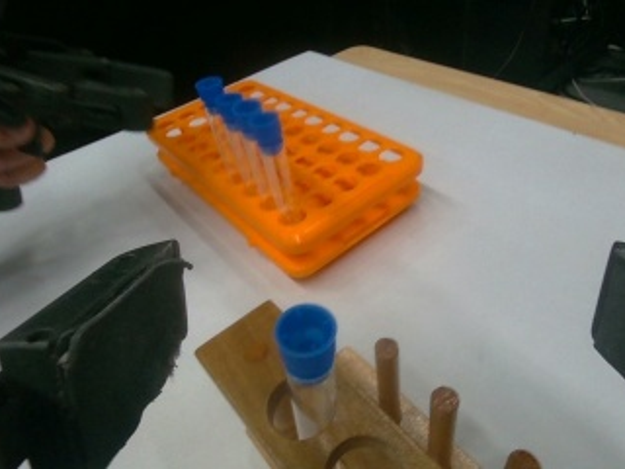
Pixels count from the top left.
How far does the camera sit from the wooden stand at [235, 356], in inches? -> 6.2 in
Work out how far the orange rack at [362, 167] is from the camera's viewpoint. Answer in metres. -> 0.301 m
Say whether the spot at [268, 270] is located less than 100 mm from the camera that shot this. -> no
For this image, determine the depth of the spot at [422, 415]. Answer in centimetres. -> 19.8 cm
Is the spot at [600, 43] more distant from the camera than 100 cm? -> yes
